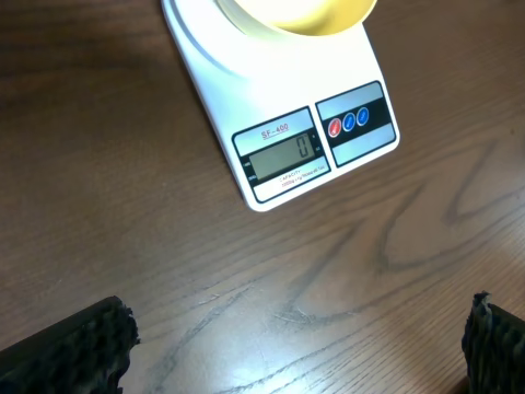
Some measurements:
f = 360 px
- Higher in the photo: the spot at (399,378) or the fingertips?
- the fingertips
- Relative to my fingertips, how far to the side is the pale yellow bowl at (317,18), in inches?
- 0.4 in to the right
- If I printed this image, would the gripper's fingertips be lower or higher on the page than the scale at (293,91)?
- lower
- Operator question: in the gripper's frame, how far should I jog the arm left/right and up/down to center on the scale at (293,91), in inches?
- 0.3 in to the left and 1.0 in up
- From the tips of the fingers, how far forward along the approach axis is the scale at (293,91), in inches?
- 8.3 in
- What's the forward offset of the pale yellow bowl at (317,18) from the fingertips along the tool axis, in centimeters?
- 22.2 cm
